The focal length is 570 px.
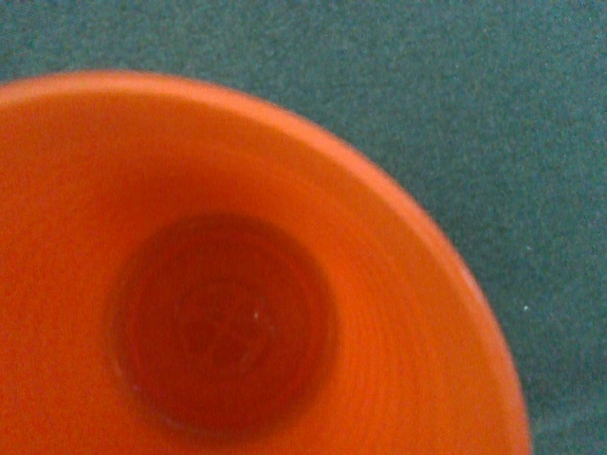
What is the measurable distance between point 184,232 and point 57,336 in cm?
3.6

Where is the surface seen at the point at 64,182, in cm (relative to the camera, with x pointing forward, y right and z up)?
(7.7, -3.2, 0.6)

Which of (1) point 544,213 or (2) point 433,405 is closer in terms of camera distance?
(2) point 433,405

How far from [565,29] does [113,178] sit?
0.11 meters

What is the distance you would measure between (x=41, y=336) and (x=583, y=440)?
0.400ft

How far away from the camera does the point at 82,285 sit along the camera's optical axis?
0.11 m

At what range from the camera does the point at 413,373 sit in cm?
7.6

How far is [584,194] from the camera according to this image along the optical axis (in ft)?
0.45

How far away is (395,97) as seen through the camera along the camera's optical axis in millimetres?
137

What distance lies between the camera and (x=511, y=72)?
13.7 centimetres

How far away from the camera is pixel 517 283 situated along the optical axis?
137 millimetres

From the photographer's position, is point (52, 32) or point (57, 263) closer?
point (57, 263)

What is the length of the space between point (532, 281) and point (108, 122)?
0.11m

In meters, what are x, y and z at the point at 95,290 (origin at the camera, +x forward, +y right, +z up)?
(0.119, -0.043, -0.013)

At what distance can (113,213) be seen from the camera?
10.0 centimetres

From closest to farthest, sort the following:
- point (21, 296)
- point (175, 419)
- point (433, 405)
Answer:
point (433, 405) → point (21, 296) → point (175, 419)

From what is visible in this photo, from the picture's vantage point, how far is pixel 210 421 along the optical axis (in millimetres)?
134

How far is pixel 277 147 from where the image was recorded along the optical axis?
6.0 cm

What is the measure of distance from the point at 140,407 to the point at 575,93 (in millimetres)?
124

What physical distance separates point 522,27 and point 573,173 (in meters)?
0.04

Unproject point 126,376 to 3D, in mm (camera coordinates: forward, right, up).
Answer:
(131, -40, -33)

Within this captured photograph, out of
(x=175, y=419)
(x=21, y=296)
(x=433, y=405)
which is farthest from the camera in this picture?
(x=175, y=419)

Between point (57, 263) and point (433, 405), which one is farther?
point (57, 263)
